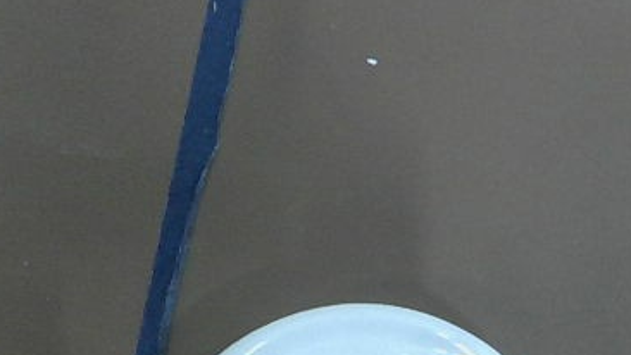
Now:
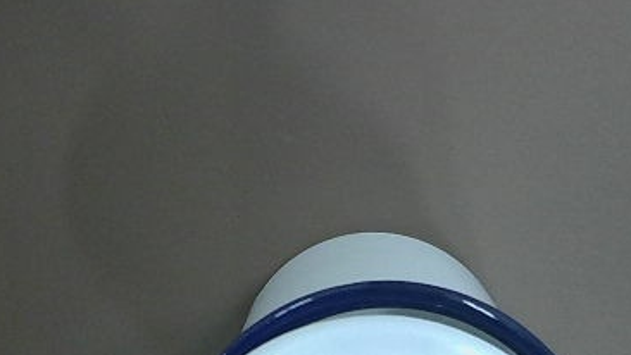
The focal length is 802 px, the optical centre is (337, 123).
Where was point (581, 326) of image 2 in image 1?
out of view
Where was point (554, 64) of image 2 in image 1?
out of view
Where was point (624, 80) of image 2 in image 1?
out of view
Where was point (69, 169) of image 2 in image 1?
out of view
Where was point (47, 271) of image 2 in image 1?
out of view
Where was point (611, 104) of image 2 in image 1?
out of view
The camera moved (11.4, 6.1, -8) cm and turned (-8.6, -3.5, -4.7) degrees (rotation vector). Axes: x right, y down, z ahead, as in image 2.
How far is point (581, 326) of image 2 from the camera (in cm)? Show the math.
In image 1: out of view, so can't triangulate
Depth by eye ~ 29.5 cm
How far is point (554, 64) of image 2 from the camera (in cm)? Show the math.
In image 1: out of view, so can't triangulate
Depth by eye ~ 29.0 cm
